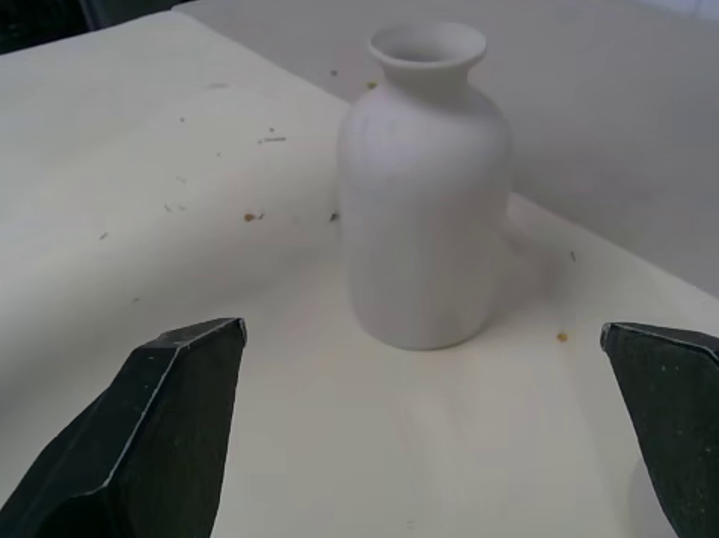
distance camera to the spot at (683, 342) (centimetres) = 8.0
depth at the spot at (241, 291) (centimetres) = 33.0
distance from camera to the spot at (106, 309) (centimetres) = 32.0
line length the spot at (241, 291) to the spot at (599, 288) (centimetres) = 19.9
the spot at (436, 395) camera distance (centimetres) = 27.8
